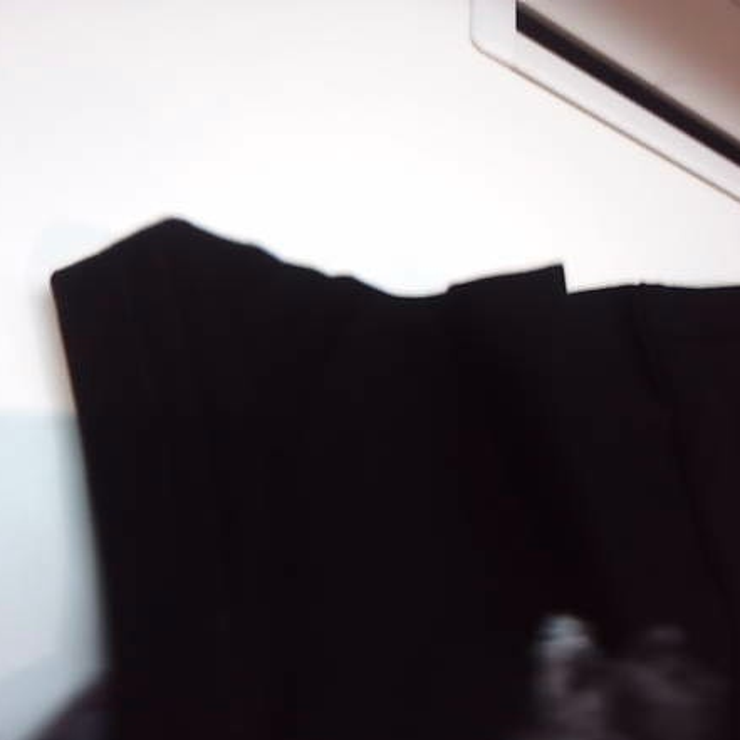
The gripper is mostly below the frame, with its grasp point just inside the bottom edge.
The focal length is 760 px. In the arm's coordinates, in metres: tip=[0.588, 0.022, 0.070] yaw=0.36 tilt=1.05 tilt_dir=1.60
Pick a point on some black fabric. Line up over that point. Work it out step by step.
Black fabric: at (354, 482)
Where the gripper would land: (236, 719)
Gap right in the picture ≈ 0.022 m
Gap up in the picture ≈ 0.044 m
Picture right, in the arm's axes = (cos(yaw), sin(yaw)) = (cos(0.36), sin(0.36)) = (0.936, 0.352)
Picture up, in the arm's axes = (-sin(yaw), cos(yaw)) = (-0.352, 0.936)
Move = gap right × picture right + gap up × picture up = 0.022 × (0.936, 0.352) + 0.044 × (-0.352, 0.936) = (0.005, 0.049) m
New position = tip + move = (0.588, 0.022) + (0.005, 0.049) = (0.593, 0.071) m
Distance to move = √(0.005² + 0.049²) = 0.049 m
Lined up already (within 0.02 m)? 0.049 ≥ 0.02, so no
